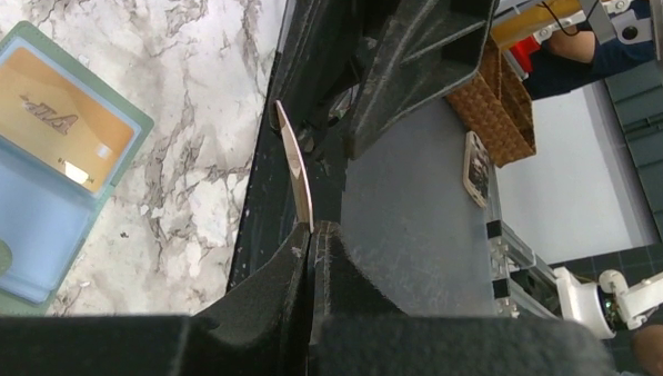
From this vantage point, how far off is the spot at pixel (x=419, y=73)? A rough figure will do.
approximately 7 inches

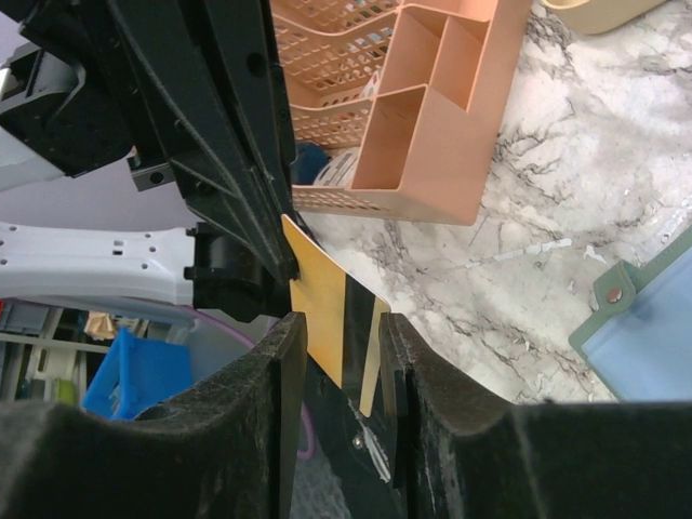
From this vantage point, how far off is the spot at pixel (x=374, y=116)? A rough figure will do.
approximately 15 inches

